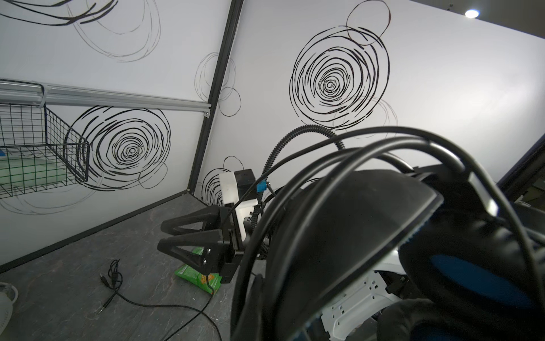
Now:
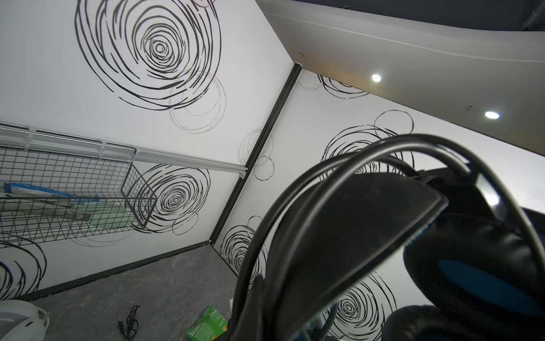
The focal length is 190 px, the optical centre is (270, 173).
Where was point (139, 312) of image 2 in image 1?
[122, 265]
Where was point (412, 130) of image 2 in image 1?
[389, 25]
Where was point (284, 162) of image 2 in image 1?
[250, 90]
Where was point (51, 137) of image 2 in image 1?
out of view
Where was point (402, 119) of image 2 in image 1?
[377, 11]
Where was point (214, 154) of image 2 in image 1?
[164, 89]
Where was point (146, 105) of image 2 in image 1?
[33, 18]
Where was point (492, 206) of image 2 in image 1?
moved
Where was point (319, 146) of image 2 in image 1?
[287, 65]
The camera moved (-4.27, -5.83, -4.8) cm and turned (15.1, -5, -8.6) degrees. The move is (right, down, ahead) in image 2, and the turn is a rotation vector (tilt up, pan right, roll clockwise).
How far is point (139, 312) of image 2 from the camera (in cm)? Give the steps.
Match in image 1: (122, 265)
Lens distortion: small, but non-square pixels can throw off triangulation
Depth: about 57.8 cm
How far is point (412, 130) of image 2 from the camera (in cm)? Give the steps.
Match in image 1: (389, 25)
Lens distortion: small, but non-square pixels can throw off triangulation
Depth: about 66.2 cm
